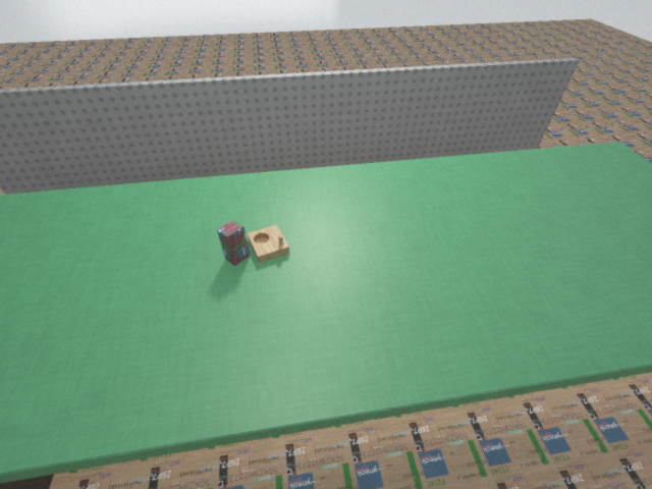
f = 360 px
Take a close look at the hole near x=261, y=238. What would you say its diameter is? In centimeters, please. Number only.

3

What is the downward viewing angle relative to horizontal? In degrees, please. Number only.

45

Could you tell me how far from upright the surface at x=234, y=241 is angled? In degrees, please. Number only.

1

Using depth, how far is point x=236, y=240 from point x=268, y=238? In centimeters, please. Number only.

8

